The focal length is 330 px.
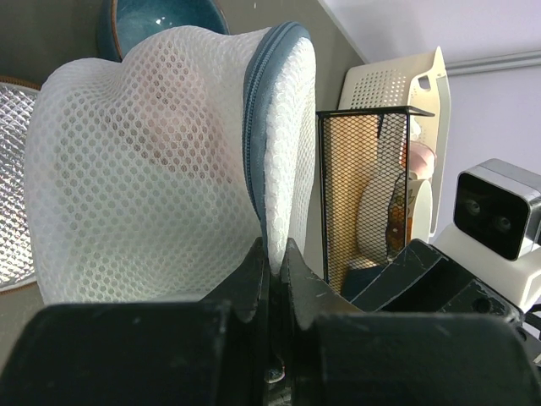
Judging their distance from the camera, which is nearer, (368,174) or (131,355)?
(131,355)

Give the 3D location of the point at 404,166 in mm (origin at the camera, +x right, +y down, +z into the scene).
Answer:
(125, -36, 316)

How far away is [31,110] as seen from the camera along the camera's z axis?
0.257 m

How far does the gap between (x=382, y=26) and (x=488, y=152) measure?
404 millimetres

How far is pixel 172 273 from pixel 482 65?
3.169ft

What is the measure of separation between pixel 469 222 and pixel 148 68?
0.587ft

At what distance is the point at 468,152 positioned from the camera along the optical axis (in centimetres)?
83.9

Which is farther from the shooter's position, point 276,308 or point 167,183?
point 167,183

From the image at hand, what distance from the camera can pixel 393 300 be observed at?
0.175 meters

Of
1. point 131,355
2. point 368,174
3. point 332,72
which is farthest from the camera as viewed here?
point 332,72

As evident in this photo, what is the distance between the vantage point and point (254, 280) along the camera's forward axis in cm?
9.4

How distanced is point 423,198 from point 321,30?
0.426 metres

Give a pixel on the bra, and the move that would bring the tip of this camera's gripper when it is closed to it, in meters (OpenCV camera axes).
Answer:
[173,136], offset (-0.045, -0.048, -0.006)

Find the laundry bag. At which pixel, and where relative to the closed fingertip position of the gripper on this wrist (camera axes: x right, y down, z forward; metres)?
(144, 169), offset (-0.058, -0.034, -0.004)

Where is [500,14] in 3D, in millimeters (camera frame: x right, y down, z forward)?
(462, -386, 669)

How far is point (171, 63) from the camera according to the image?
141 millimetres

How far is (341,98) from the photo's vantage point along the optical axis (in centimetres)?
74.1

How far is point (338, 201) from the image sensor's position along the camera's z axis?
38.3 cm

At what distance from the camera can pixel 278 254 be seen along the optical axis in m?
0.115

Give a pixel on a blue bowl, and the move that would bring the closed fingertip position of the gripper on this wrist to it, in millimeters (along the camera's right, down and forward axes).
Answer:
(165, 20), offset (-115, -209, 191)
